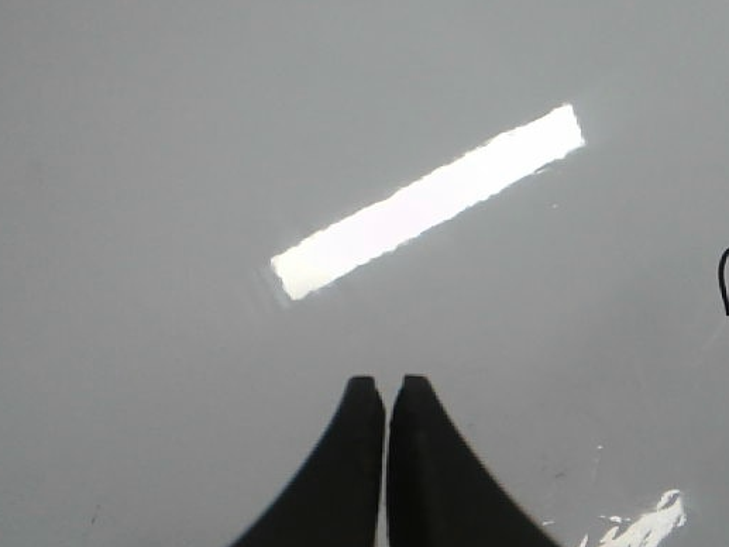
Distance of pixel [693, 6] from the lens? (Unit: millimeters)
Maybe 453 mm.

What's the range from the camera to pixel [642, 147]? (Unit: millimeters)
It's 410 mm away.

Estimate the distance between the camera and pixel [454, 42]. (Unit: millimeters)
About 444 mm from the camera.

How far away does pixel [491, 171] sit from the point where this was shot? (Unit: millimeters)
Its depth is about 406 mm.

